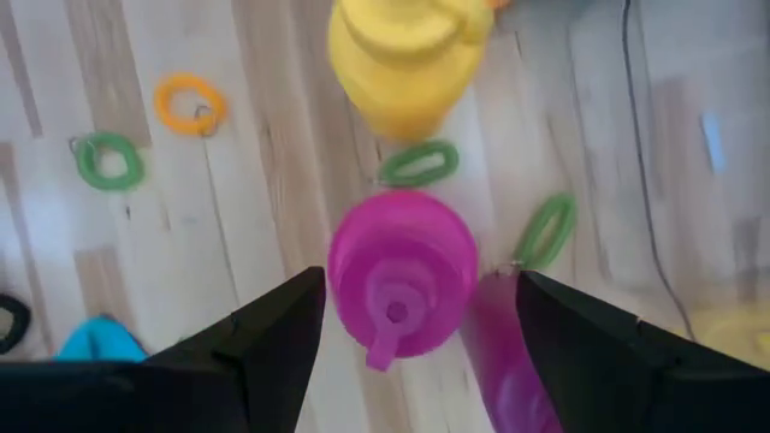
- How far off is the yellow bottle from the hand's fingertips? (Unit: centimetres) Digits only.
= 8.0
